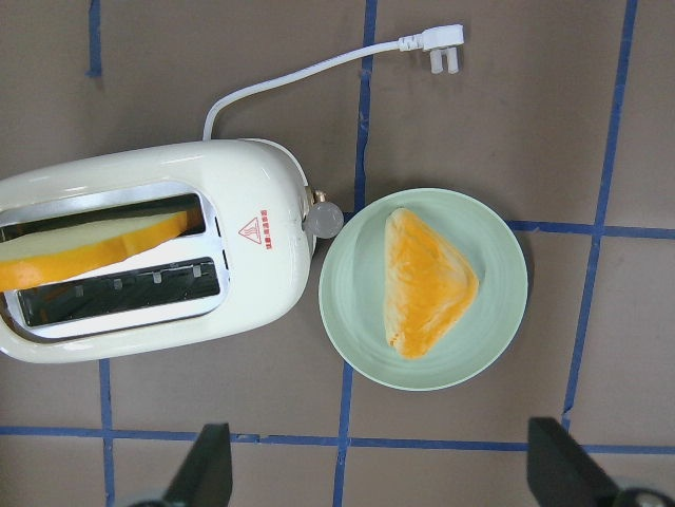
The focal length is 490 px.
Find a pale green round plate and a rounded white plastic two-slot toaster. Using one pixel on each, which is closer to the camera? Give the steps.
Pale green round plate: at (352, 274), depth: about 47.6 cm
Rounded white plastic two-slot toaster: at (228, 277), depth: about 31.8 cm
Compare the depths: 31.8 < 47.6
Closer to the camera: rounded white plastic two-slot toaster
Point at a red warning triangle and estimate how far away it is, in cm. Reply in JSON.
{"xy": [249, 231], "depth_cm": 30.8}
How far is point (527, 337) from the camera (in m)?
0.501
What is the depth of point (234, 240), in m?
0.310
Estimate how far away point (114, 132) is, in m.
0.444
